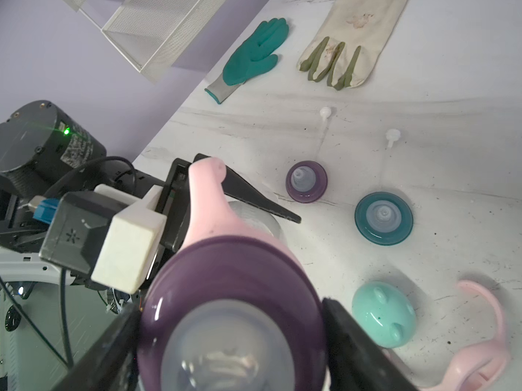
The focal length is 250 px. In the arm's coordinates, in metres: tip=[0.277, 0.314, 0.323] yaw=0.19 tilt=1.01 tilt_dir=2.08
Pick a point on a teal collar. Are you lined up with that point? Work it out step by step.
Teal collar: at (383, 218)
Where the gripper would land if it went straight down: (231, 316)
Error right in the picture: about 0.083 m
Error up in the picture: about 0.103 m
Picture right, in the arm's axes = (cos(yaw), sin(yaw)) = (cos(0.19), sin(0.19)) = (0.982, 0.189)
Picture up, in the arm's axes = (-sin(yaw), cos(yaw)) = (-0.189, 0.982)
Move = error right * picture right + error up * picture up = 0.083 * (0.982, 0.189) + 0.103 * (-0.189, 0.982) = (0.062, 0.117) m
Target = tip + move = (0.277, 0.314) + (0.062, 0.117) = (0.339, 0.431) m
Length of the move = sqrt(0.062^2 + 0.117^2) = 0.132 m
Lined up (within 0.02 m)? 0.132 >= 0.02, so no
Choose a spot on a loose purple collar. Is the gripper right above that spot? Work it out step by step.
Loose purple collar: at (306, 182)
Where the gripper would land if it went straight down: (231, 316)
Error right in the picture: about -0.007 m (measured parallel to the ground, though from here the point appears right of the landing spot)
Error up in the picture: about 0.170 m
Picture right, in the arm's axes = (cos(yaw), sin(yaw)) = (cos(0.19), sin(0.19)) = (0.982, 0.189)
Picture up, in the arm's axes = (-sin(yaw), cos(yaw)) = (-0.189, 0.982)
Move = error right * picture right + error up * picture up = -0.007 * (0.982, 0.189) + 0.170 * (-0.189, 0.982) = (-0.039, 0.166) m
Target = tip + move = (0.277, 0.314) + (-0.039, 0.166) = (0.238, 0.480) m
Length of the move = sqrt((-0.039)^2 + 0.166^2) = 0.171 m
Lined up (within 0.02 m)? 0.171 >= 0.02, so no
